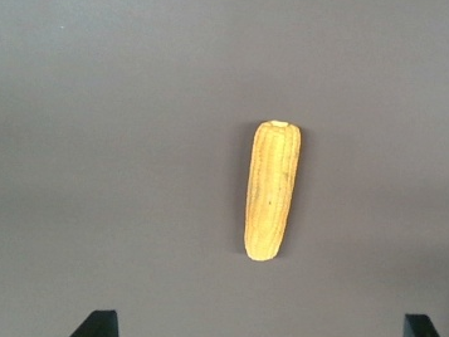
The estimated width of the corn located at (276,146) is 0.049 m.
